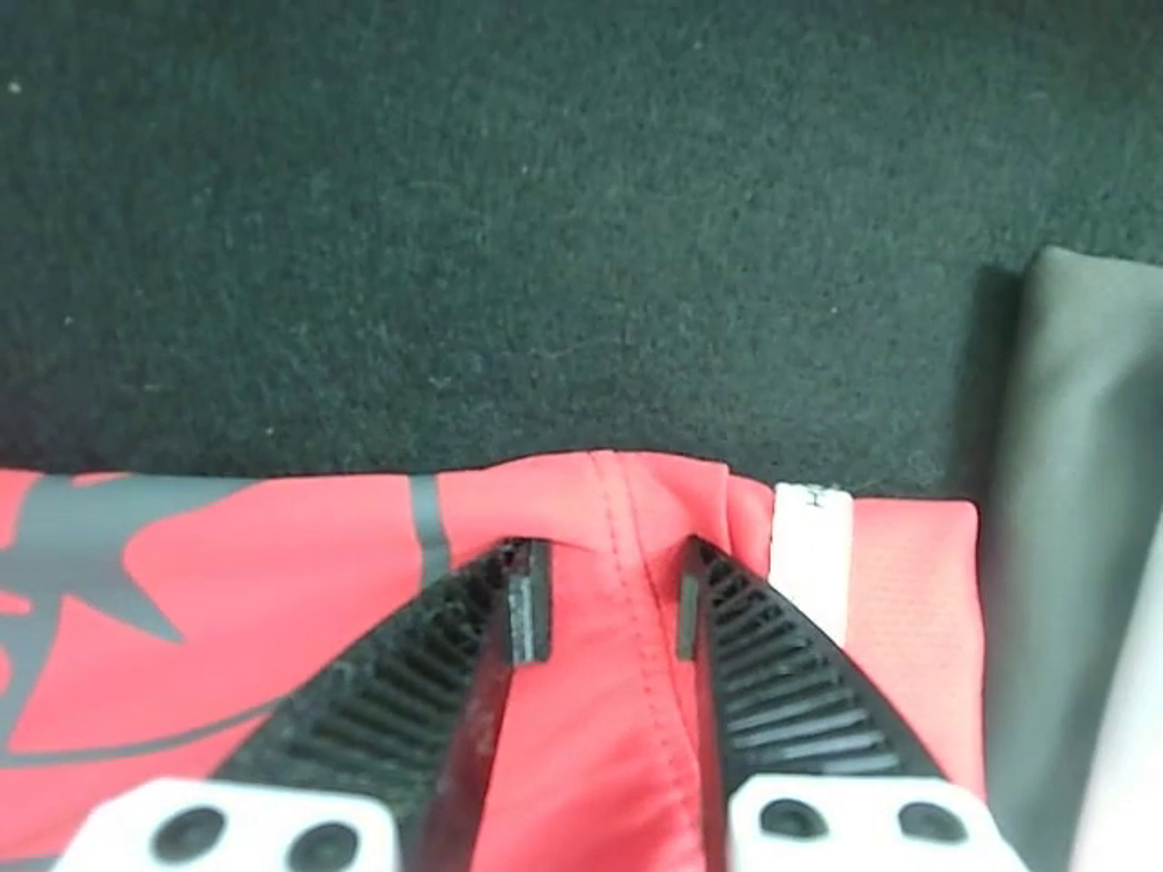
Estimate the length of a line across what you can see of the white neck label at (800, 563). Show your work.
Physical span ≈ 1.2 cm
Opposite edges: (771, 562), (849, 566)
Span in the image = sqrt((849 - 771)^2 + (566 - 562)^2) = 78 px
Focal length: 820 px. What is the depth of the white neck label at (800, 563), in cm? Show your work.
Distance from the camera = focal length * physical span / span in the image = 820 * 1.2 / 78 = 12.6 cm
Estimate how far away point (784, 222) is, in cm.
12.6
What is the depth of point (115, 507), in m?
0.120
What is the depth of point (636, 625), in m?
0.123
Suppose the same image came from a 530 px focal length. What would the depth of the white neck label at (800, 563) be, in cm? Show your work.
Distance from the camera = focal length * physical span / span in the image = 530 * 1.2 / 78 = 8.2 cm
